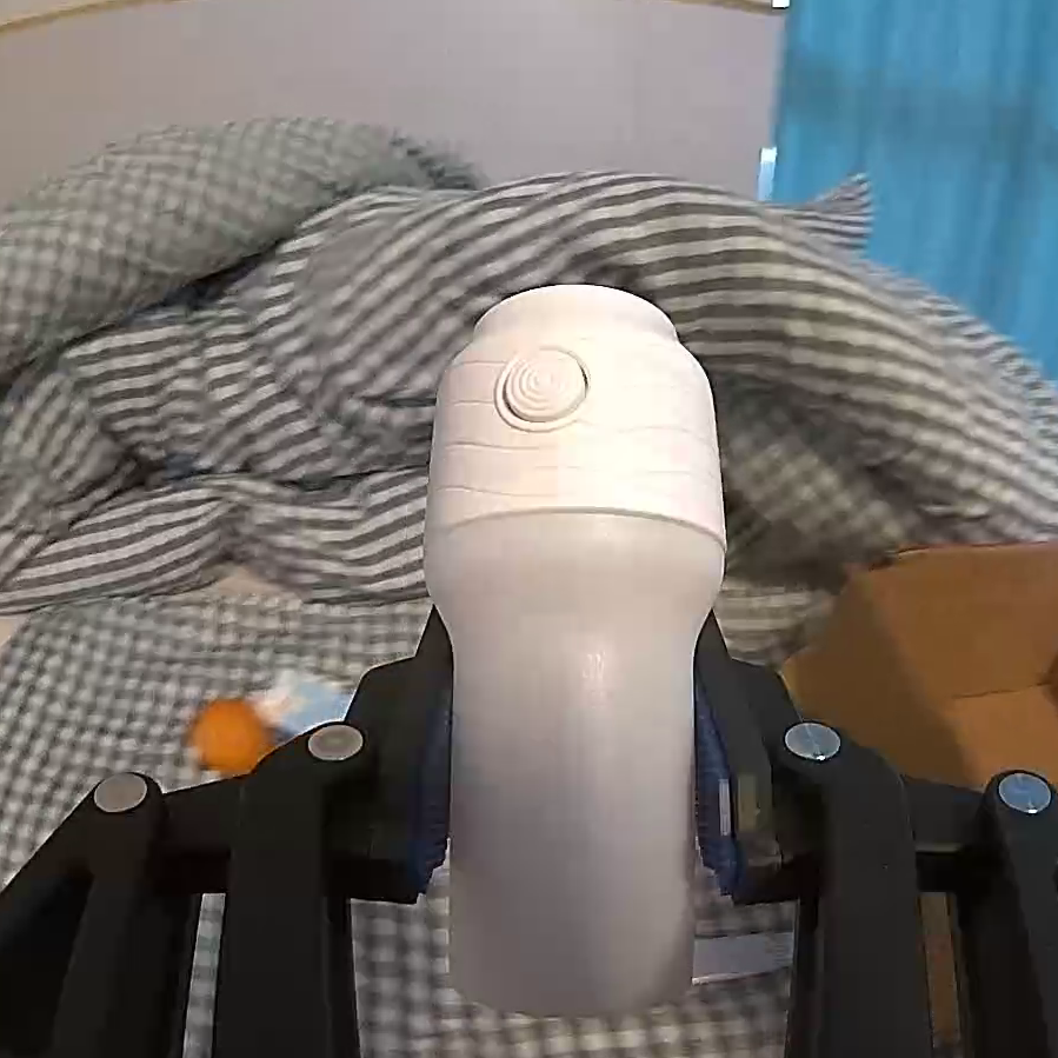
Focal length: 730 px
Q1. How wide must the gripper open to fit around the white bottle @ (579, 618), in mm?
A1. Close to 32 millimetres.

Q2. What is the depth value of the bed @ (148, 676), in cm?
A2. About 48.5 centimetres from the camera.

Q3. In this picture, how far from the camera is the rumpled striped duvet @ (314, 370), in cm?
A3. Depth: 53.2 centimetres.

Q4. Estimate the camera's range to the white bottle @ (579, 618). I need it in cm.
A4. The camera is 8.7 centimetres from the white bottle @ (579, 618).

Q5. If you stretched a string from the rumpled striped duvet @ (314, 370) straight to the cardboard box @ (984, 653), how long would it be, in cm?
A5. Looks like 55.8 centimetres.

